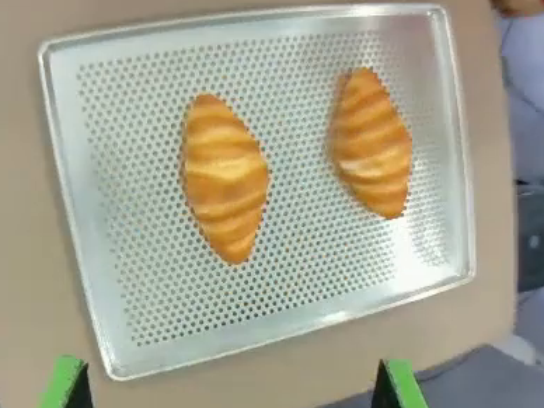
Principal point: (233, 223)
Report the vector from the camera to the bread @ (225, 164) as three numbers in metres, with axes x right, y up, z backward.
(-0.008, 0.046, -0.404)
